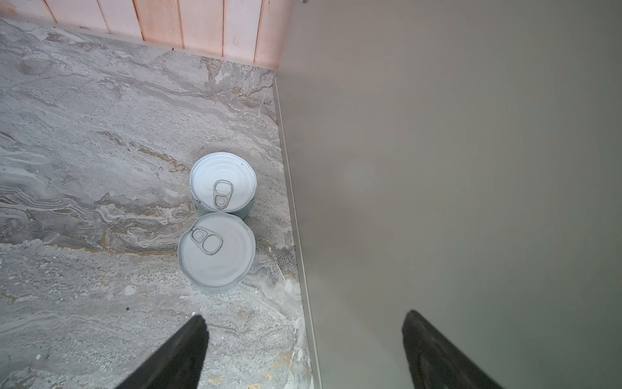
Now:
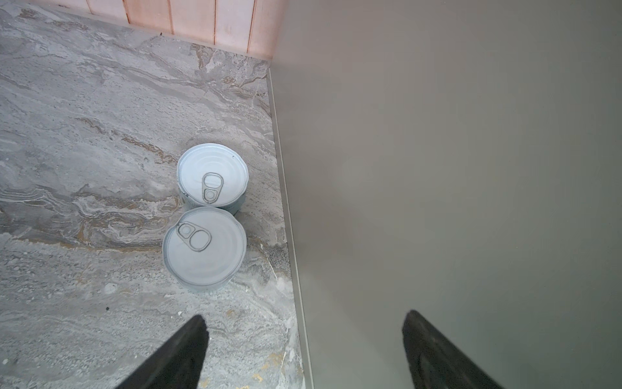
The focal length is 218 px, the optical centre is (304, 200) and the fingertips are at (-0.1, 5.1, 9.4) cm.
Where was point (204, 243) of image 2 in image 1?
[216, 247]
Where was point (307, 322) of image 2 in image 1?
[314, 322]
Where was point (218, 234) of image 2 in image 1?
[229, 238]
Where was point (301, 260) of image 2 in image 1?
[308, 262]
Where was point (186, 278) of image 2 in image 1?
[200, 280]
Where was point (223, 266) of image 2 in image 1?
[233, 268]
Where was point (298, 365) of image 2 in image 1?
[306, 364]
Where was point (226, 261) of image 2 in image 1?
[236, 263]
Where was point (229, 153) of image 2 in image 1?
[238, 160]
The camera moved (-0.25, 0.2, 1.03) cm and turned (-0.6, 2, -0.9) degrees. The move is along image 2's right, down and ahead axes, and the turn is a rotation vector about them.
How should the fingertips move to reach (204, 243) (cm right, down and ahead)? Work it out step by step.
Same point in image 1: (216, 247)
Lens distortion: small
Corrected for the turn = (216, 247) rotated by (0.6, -2, 0.9) degrees = (207, 244)
Shift in x = 207 - 204 = 3 px, too small to triangulate
Depth: about 21.4 cm
Right of the camera: about -9.8 cm
Down from the camera: about 3.9 cm
Offset = (right, down, depth) - fingertips = (-9.8, 3.9, 21.4) - (-0.1, 5.1, 9.4) = (-9.7, -1.2, 12.0) cm
Would closing now pinch that exact spot? no
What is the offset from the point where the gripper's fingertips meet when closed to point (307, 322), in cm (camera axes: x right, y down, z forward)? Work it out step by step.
Same point in image 1: (314, 322)
Lens distortion: small
Corrected for the turn = (314, 322) rotated by (0.6, -2, 0.9) degrees = (304, 319)
Shift in x = 304 - 307 = -3 px, too small to triangulate
Depth: about 25.4 cm
Right of the camera: about 0.3 cm
Down from the camera: about 13.2 cm
Offset = (right, down, depth) - fingertips = (0.3, 13.2, 25.4) - (-0.1, 5.1, 9.4) = (0.4, 8.1, 16.0) cm
Would closing now pinch that exact spot? no
